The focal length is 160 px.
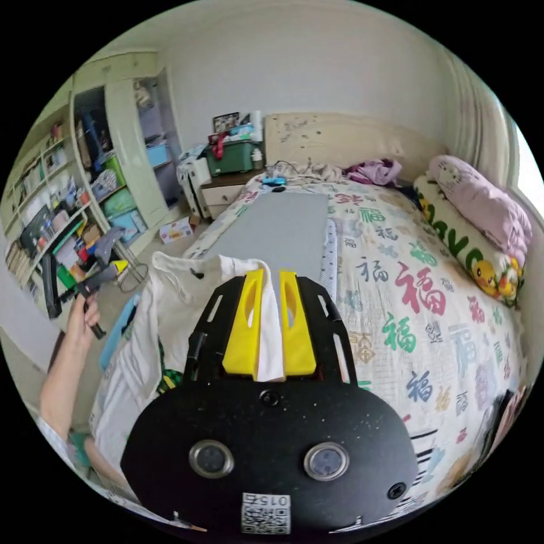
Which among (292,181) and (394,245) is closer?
(394,245)

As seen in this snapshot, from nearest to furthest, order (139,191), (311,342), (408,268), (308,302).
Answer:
(311,342), (308,302), (408,268), (139,191)

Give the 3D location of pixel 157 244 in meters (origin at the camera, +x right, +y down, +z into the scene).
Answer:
(-1.660, -0.448, 1.963)

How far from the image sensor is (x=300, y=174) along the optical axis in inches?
51.83

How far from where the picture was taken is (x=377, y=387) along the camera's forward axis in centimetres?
27.8

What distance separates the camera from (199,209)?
196.0 centimetres

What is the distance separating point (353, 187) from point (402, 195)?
489 millimetres

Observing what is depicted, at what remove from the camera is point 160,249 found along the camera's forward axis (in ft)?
6.118

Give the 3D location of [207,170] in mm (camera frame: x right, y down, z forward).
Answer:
(-800, -1328, 1677)

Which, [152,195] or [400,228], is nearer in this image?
[400,228]

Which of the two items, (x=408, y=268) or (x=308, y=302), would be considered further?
(x=408, y=268)

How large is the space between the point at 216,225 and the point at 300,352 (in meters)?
0.994

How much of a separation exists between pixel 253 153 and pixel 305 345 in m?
2.075

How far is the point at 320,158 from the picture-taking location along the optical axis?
1494 millimetres

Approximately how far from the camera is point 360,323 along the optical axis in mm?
405

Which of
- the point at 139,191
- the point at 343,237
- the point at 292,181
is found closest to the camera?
the point at 343,237

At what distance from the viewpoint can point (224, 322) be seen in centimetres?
7.8

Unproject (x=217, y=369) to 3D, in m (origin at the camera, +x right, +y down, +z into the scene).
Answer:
(-0.022, 0.039, 0.057)

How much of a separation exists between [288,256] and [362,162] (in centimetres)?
165.1

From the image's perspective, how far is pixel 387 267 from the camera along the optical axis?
53.2 cm

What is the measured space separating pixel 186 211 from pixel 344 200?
2682mm

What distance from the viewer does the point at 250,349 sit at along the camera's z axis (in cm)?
6.6

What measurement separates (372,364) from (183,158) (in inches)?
94.02
